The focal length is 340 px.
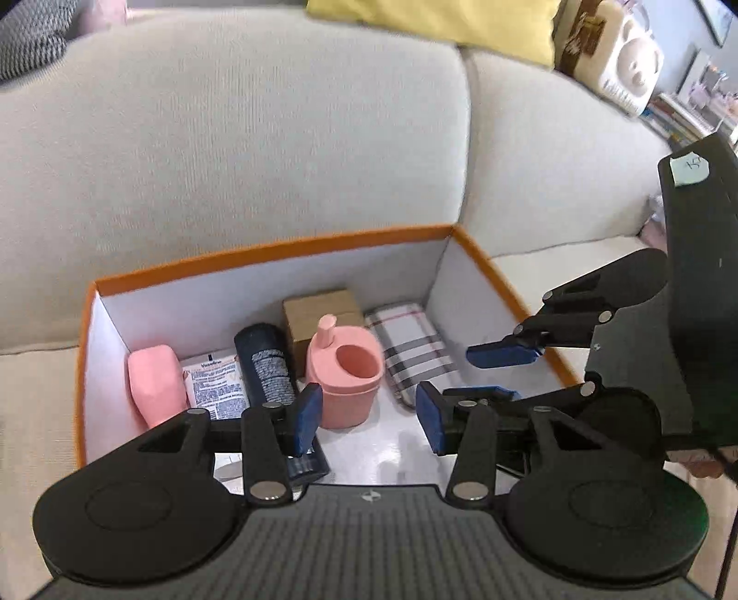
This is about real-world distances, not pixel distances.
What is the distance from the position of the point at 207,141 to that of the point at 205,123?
1.7 centimetres

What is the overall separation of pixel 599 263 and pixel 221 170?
0.598 meters

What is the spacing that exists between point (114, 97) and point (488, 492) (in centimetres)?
34.6

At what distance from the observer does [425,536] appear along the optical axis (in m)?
0.049

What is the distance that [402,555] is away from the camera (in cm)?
4.5

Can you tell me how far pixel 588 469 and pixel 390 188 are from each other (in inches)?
12.92

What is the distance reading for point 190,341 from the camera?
0.250 metres

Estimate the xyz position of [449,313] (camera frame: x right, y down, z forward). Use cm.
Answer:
(6.8, 0.0, 29.9)

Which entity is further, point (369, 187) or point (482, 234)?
point (482, 234)

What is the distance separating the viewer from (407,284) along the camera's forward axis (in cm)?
31.2

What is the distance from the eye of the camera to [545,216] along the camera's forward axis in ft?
1.579

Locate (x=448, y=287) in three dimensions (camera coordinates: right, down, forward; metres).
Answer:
(0.065, -0.022, 0.296)

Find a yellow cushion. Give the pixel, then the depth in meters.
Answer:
(428, 18), 0.260 meters

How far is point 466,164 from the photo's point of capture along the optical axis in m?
0.370

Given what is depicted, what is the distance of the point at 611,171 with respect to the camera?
1.600 feet

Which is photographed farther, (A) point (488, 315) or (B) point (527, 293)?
(B) point (527, 293)

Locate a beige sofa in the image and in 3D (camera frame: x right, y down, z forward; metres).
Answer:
(258,153), at (-0.100, -0.140, 0.268)

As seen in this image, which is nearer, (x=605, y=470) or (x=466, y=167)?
(x=605, y=470)

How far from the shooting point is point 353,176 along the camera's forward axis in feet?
1.041
